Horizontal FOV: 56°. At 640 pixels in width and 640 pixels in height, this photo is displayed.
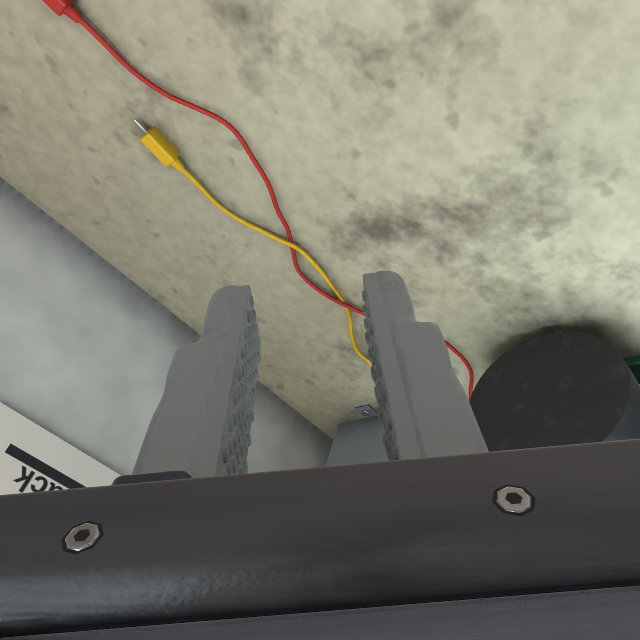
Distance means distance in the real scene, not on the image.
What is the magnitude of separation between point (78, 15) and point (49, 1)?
1.9cm

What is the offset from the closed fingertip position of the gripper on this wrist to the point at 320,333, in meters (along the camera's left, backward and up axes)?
(-0.003, -0.472, -0.017)

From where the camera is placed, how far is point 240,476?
77 millimetres

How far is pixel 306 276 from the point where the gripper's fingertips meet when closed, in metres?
0.41

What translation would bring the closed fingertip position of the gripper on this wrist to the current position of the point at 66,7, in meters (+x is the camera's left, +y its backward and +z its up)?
(0.172, -0.250, 0.213)

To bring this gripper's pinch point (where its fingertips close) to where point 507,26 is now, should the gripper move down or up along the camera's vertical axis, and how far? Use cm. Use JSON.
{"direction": "up", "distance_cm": 16.9}

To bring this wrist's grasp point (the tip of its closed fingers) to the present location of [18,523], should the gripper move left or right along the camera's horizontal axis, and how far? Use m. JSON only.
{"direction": "left", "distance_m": 0.034}

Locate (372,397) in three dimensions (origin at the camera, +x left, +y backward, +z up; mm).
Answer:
(-61, -702, -90)

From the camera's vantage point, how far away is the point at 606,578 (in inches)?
2.37

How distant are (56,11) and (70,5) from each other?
0.035 feet

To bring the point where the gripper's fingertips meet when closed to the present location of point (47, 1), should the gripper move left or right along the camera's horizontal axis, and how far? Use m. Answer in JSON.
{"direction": "left", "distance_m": 0.184}

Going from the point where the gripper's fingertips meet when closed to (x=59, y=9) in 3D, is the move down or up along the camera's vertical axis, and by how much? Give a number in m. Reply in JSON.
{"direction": "up", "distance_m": 0.212}

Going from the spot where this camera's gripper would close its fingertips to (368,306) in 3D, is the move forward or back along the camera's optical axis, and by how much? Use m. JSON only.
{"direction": "back", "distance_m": 0.020}

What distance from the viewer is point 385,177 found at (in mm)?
459

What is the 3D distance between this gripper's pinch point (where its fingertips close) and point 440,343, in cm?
4.9

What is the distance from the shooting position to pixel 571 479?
71mm

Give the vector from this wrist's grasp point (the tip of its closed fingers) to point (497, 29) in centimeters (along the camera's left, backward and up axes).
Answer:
(-10.7, -19.1, 16.9)

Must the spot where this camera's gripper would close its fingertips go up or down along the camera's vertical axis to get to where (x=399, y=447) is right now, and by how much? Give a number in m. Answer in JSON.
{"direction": "down", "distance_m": 0.023}

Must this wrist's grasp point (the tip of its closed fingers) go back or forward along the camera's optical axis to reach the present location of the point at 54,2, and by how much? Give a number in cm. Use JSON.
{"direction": "forward", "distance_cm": 24.8}
